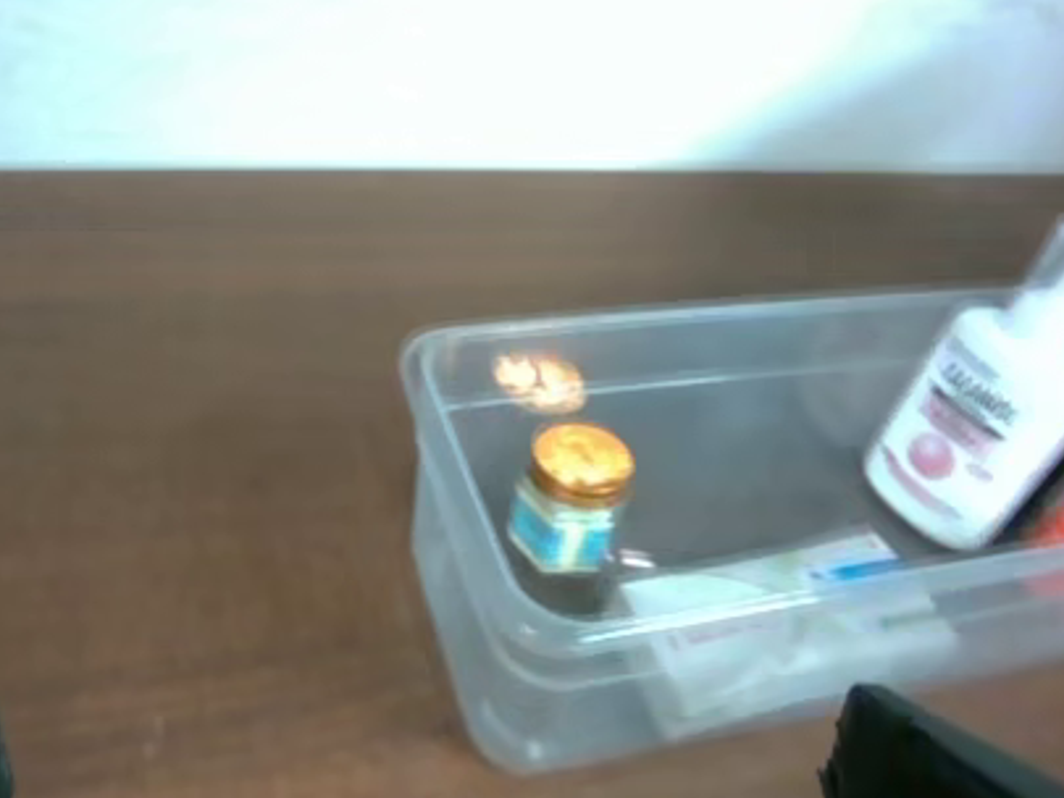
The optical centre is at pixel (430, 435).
Q1. What is the position of the Calamol bottle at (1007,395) in metres, measured from the camera along the axes x right, y up, z forward?
A1. (0.234, 0.016, 0.342)

Q2. position of the small gold-lidded jar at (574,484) wrt camera, x right, y up, z forward, units metres?
A2. (0.054, -0.018, 0.320)

